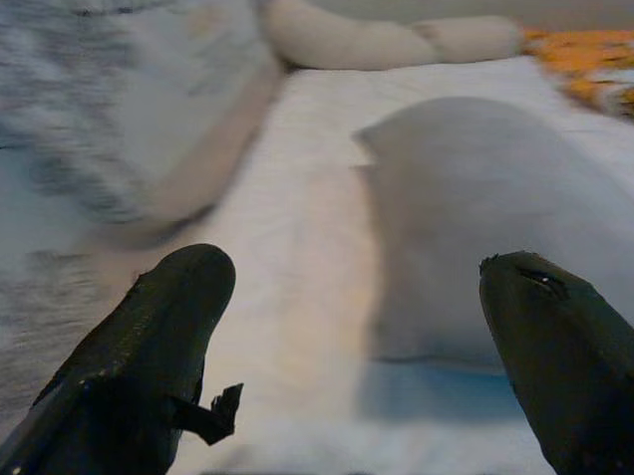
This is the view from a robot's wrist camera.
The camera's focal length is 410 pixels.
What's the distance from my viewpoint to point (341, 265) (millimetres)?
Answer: ~467 mm
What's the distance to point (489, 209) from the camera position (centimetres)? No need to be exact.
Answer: ~31 cm
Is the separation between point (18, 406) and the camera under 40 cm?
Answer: yes
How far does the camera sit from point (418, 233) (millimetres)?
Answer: ~319 mm
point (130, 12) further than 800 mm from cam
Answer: no
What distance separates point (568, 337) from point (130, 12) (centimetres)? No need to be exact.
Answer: ~60 cm
